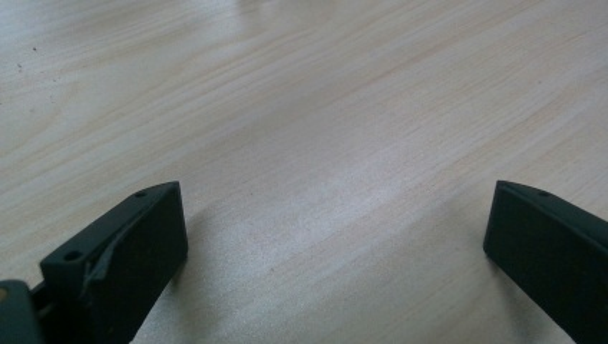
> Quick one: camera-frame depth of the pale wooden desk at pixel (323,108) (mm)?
125
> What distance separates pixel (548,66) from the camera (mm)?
134
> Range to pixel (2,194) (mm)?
108
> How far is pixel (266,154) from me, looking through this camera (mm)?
116
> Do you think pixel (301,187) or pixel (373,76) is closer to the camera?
pixel (301,187)
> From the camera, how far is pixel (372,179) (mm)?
111
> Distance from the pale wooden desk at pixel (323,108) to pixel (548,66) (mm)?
101
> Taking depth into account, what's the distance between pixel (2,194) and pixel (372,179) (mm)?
130
